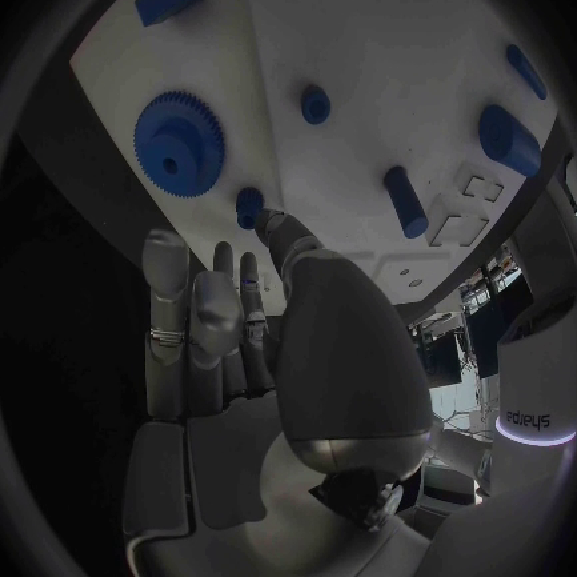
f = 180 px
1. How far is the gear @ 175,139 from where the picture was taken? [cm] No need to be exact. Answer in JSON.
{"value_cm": 7}
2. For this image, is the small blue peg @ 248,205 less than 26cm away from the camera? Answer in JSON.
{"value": true}
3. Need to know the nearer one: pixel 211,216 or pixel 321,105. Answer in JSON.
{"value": "pixel 321,105"}
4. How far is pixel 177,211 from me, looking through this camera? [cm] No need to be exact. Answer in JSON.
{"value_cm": 14}
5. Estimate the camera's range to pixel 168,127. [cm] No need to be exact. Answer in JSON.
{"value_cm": 7}
